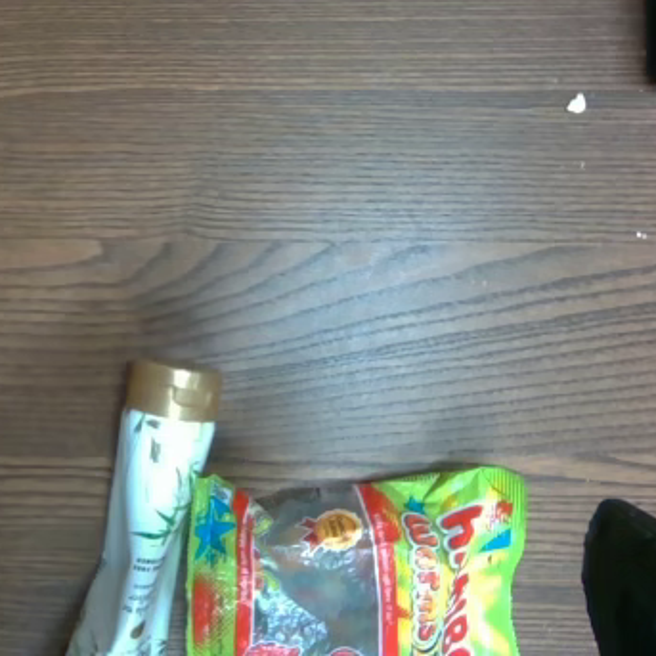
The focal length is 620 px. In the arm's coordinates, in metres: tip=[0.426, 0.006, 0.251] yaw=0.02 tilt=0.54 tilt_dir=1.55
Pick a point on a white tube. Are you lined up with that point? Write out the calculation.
White tube: at (174, 391)
Where the gripper would land: (239, 410)
Error right in the image ~ -0.032 m
Error up in the image ~ 0.013 m
Image right, in the arm's axes = (cos(yaw), sin(yaw)) = (cos(0.02), sin(0.02)) = (1.000, 0.020)
Image up, in the arm's axes = (-sin(yaw), cos(yaw)) = (-0.020, 1.000)
Move = error right * image right + error up * image up = -0.032 * (1.000, 0.020) + 0.013 * (-0.020, 1.000) = (-0.032, 0.012) m
Target = tip + move = (0.426, 0.006) + (-0.032, 0.012) = (0.394, 0.018) m
Length of the move = sqrt((-0.032)**2 + 0.012**2) = 0.034 m
Lined up (within 0.02 m)? 0.034 >= 0.02, so no
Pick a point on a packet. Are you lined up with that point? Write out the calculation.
Packet: at (345, 568)
Where the gripper would land: (239, 410)
Error right in the image ~ 0.053 m
Error up in the image ~ -0.075 m
Image right, in the arm's axes = (cos(yaw), sin(yaw)) = (cos(0.02), sin(0.02)) = (1.000, 0.020)
Image up, in the arm's axes = (-sin(yaw), cos(yaw)) = (-0.020, 1.000)
Move = error right * image right + error up * image up = 0.053 * (1.000, 0.020) + (-0.075) * (-0.020, 1.000) = (0.054, -0.074) m
Target = tip + move = (0.426, 0.006) + (0.054, -0.074) = (0.480, -0.068) m
Length of the move = sqrt(0.054**2 + (-0.074)**2) = 0.092 m
Lined up (within 0.02 m)? 0.092 >= 0.02, so no
